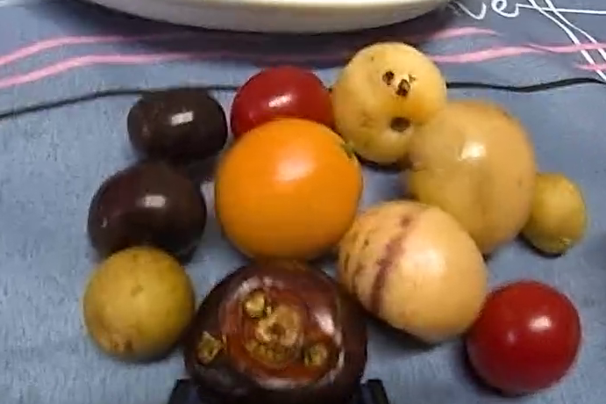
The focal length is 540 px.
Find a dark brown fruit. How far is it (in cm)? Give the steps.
Position in the image: (147, 203)
Endpoints: (90, 207), (206, 212)
Size in the image = √((206 - 90)² + (212 - 207)²) = 116 px
Real size ≈ 3.0 cm
Distance from the camera = focal length · real size / size in the image = 540 · 3.0 / 116 = 14.0 cm
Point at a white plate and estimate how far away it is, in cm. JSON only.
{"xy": [225, 4], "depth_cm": 16.1}
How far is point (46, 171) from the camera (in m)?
0.15
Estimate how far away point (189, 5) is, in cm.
16.3
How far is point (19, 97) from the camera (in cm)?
16.7
